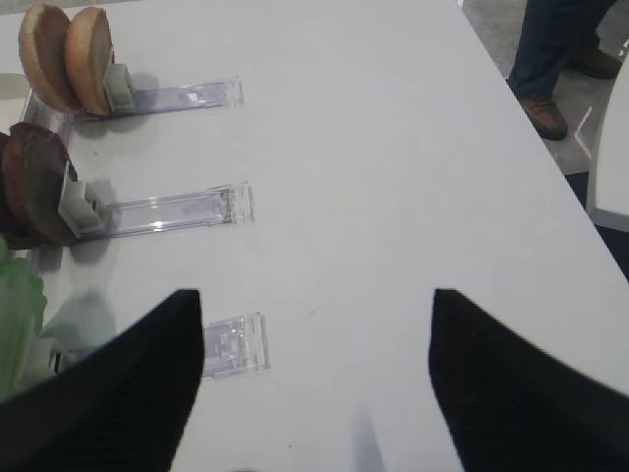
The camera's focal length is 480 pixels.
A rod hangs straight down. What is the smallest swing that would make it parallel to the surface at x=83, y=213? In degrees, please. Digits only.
1

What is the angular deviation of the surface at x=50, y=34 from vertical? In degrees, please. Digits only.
6

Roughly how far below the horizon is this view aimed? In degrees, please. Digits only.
56

